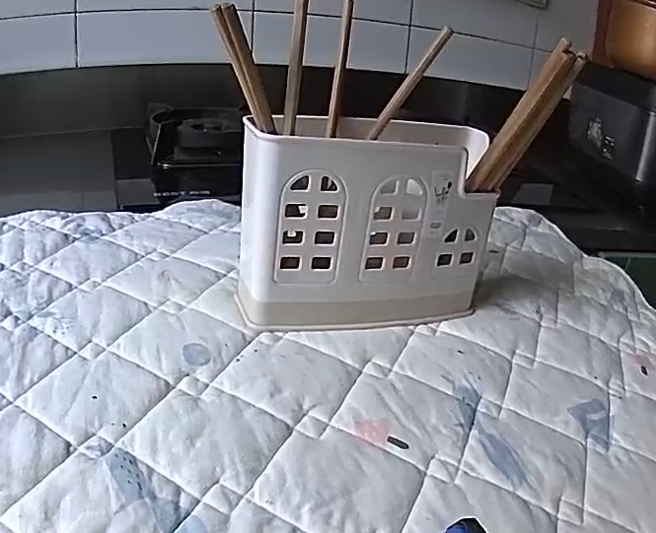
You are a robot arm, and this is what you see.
Distance from point (66, 369) to point (142, 405)? (Unit: cm) Round it. Tell me briefly.
approx 6 centimetres
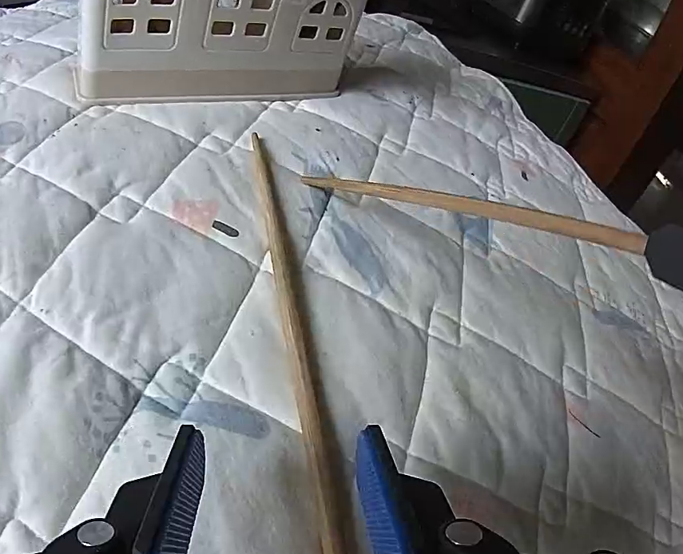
Distance from point (625, 52) to point (449, 190)? (Unit: cm) Round it. Tell me briefly.
approx 96 centimetres
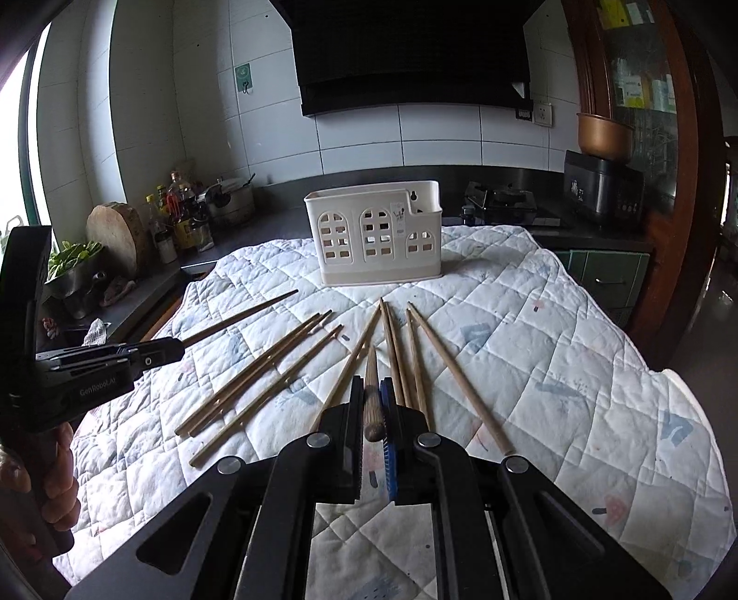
Distance from point (234, 348) to point (287, 439)? (Unit: cm) Round it. Tell me briefly.
approx 17 centimetres
